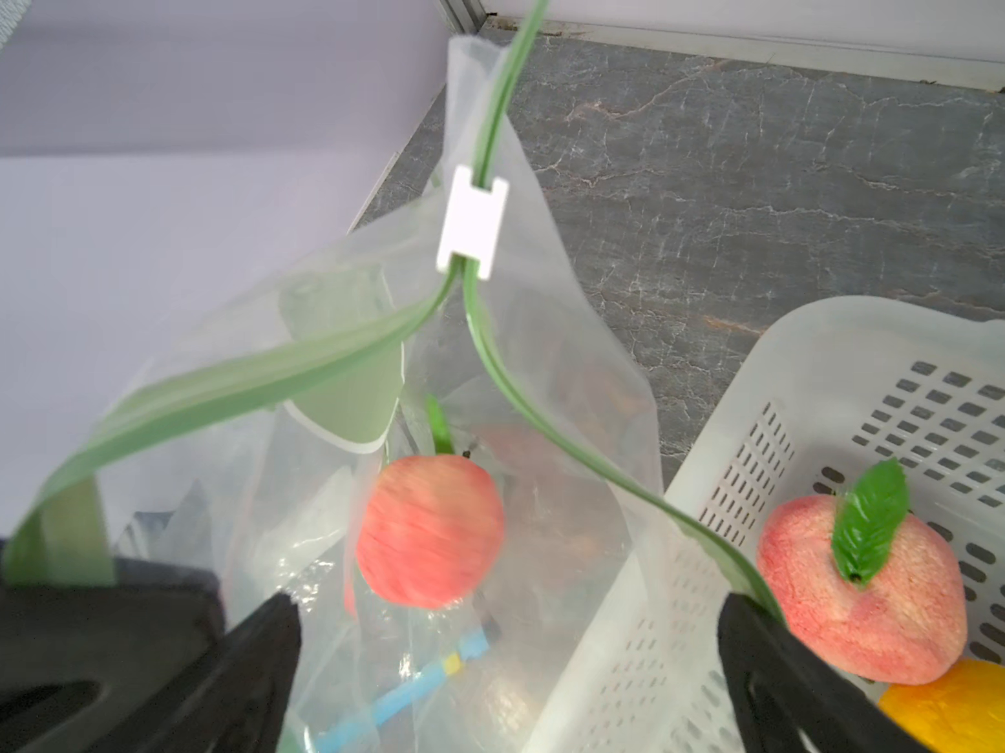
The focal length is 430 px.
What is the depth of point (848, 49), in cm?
31.4
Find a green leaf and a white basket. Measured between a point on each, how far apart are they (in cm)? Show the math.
Green leaf: at (874, 507), depth ≈ 17.8 cm
White basket: at (870, 380), depth ≈ 19.3 cm
Offset in the image plane ≈ 4.9 cm
Depth offset = 19.3 - 17.8 = 1.5 cm
Straight-line distance = √(offset in the image plane² + depth offset²) = √(4.9² + 1.5²) = 5.1 cm
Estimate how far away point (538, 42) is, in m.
0.462
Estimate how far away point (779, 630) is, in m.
0.079
